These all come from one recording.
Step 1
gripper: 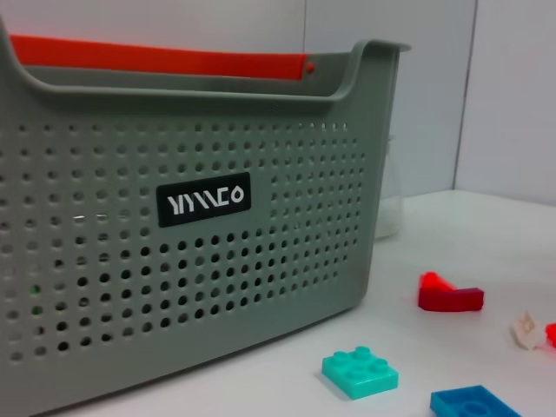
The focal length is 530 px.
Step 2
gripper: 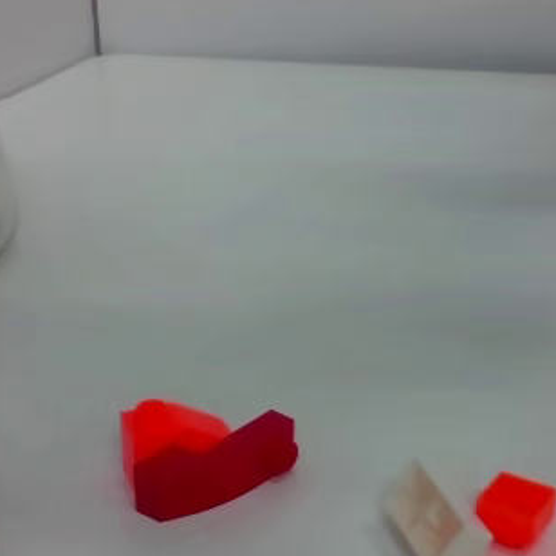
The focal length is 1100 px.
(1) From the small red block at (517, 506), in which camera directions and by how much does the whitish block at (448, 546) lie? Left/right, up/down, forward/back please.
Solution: Left by 0.8 inches / down by 0.3 inches / back by 0.4 inches
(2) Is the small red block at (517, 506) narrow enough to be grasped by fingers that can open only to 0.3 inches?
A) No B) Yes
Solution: A) No
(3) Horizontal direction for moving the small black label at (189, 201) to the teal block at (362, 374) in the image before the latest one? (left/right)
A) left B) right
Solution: B) right
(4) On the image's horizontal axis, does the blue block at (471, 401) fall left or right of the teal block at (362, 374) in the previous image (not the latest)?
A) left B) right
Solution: B) right
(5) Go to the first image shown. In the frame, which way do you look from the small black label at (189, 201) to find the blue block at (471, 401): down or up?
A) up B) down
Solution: B) down
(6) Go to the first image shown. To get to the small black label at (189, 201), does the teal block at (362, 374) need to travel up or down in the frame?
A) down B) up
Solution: B) up
